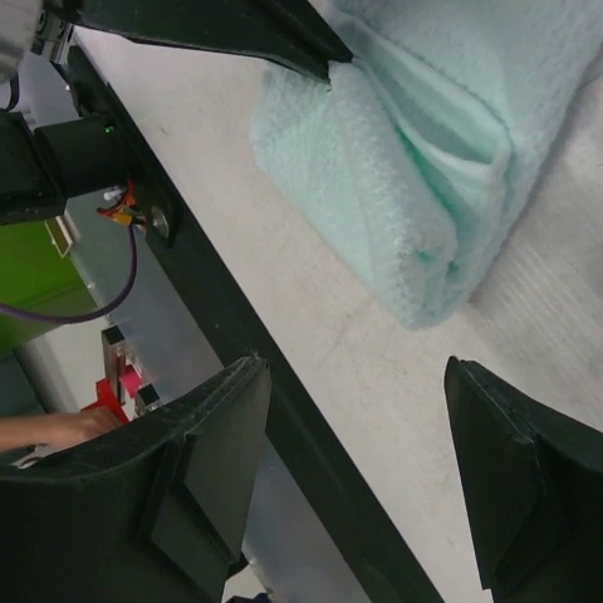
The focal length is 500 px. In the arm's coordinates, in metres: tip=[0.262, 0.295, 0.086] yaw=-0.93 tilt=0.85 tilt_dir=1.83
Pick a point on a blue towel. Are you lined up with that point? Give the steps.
Blue towel: pixel (408, 160)
Going straight down, the gripper lands at: (481, 280)
Error right in the picture: about -0.024 m
Error up in the picture: about 0.045 m
Picture right, in the arm's axes = (cos(yaw), sin(yaw)) = (cos(-0.93), sin(-0.93)) = (0.598, -0.802)
Picture up, in the arm's axes = (-sin(yaw), cos(yaw)) = (0.802, 0.598)
Move = error right * picture right + error up * picture up = -0.024 * (0.598, -0.802) + 0.045 * (0.802, 0.598) = (0.022, 0.046) m
Goal = tip + move = (0.262, 0.295) + (0.022, 0.046) = (0.284, 0.341) m
Distance to move = sqrt(0.022^2 + 0.046^2) = 0.051 m
Lined up (within 0.02 m)? 0.051 >= 0.02, so no
